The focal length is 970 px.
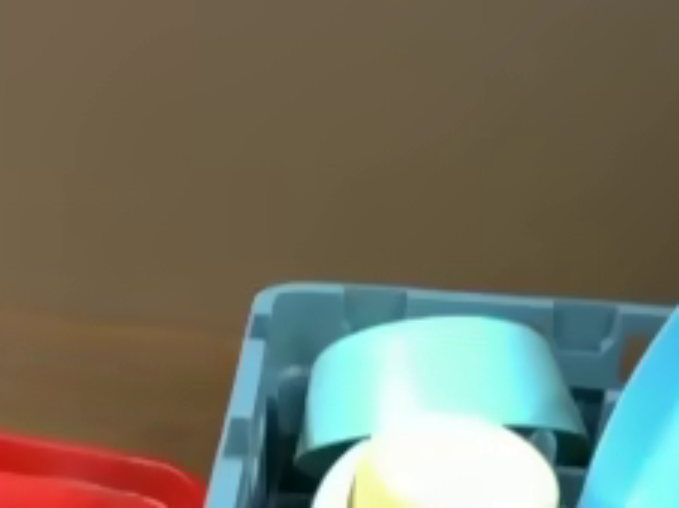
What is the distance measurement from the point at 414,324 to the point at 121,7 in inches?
12.26

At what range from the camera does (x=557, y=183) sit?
60.7 centimetres

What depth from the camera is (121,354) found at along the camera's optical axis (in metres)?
0.608

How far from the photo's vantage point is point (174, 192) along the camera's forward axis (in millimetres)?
623

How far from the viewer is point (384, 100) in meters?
0.597

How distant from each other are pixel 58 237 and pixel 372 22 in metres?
0.246

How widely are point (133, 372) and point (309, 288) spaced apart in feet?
0.565

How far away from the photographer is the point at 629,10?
574 mm

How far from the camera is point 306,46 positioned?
1.933 feet

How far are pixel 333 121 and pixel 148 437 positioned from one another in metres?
0.223

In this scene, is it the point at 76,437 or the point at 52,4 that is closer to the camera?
the point at 76,437

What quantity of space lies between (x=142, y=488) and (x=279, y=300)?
113 millimetres

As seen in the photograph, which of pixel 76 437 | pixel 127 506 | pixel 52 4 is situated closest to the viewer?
pixel 127 506

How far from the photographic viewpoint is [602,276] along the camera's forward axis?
624 millimetres

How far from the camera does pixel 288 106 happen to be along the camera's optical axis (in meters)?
0.602

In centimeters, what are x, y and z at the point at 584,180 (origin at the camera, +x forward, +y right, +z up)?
(60.6, 14.1, 4.2)

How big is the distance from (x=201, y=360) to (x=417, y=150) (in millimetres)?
185

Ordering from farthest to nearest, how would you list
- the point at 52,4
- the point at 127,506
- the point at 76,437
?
the point at 52,4
the point at 76,437
the point at 127,506

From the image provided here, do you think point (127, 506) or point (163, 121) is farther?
point (163, 121)

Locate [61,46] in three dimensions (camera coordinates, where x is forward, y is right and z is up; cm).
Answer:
(59.6, -17.4, 13.0)

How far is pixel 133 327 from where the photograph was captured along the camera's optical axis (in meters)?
0.649

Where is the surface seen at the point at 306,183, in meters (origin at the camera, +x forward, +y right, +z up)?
(0.616, -0.023, 0.043)

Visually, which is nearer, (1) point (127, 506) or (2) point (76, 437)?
(1) point (127, 506)
